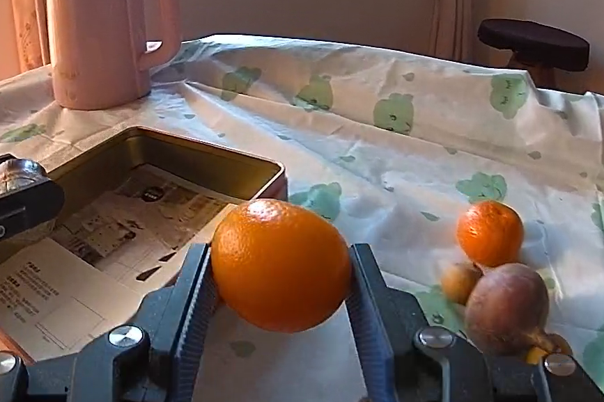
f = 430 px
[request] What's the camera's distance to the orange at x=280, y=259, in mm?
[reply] 97mm.
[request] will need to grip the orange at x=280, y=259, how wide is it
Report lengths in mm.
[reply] Somewhere near 37mm.
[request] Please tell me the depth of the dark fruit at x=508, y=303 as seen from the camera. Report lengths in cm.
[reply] The dark fruit at x=508, y=303 sits about 17.0cm away.
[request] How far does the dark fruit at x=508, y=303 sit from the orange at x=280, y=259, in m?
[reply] It's about 0.139m.
